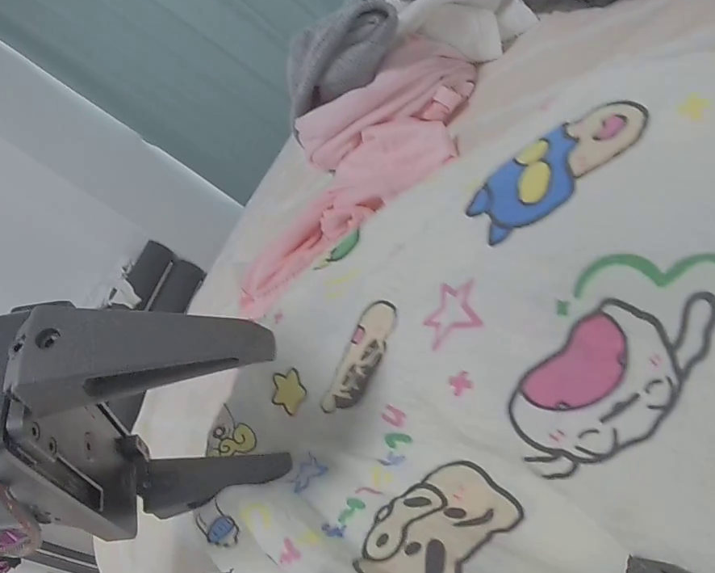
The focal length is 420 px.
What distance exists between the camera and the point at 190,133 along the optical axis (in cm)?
206.4

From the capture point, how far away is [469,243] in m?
0.130

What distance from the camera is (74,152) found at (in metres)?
1.909

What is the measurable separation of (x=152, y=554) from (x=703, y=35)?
536 mm

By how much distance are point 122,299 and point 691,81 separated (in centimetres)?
218.7

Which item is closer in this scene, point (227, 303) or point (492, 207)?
point (492, 207)

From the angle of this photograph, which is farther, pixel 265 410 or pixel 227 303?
pixel 227 303

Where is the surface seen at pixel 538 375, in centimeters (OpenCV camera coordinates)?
(4.3, 2.0, 9.1)

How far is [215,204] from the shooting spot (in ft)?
7.668

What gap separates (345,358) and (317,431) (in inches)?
1.30

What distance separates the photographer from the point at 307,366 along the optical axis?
189 mm

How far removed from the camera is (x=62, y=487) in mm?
115

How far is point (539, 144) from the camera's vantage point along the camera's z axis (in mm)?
118

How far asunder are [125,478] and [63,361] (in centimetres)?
7.3

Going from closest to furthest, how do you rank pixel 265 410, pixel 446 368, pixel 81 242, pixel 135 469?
pixel 446 368 < pixel 135 469 < pixel 265 410 < pixel 81 242

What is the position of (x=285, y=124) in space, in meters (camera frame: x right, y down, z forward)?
(-0.336, -0.741, 1.907)

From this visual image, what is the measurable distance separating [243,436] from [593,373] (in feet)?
0.585

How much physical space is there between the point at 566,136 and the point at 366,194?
0.192 meters

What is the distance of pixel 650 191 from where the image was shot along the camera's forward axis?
3.23 inches

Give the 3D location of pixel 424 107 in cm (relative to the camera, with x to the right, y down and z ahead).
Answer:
(4.9, -14.0, 31.9)

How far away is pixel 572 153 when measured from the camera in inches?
4.16

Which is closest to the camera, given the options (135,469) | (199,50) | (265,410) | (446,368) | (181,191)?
(446,368)

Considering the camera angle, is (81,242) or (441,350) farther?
(81,242)
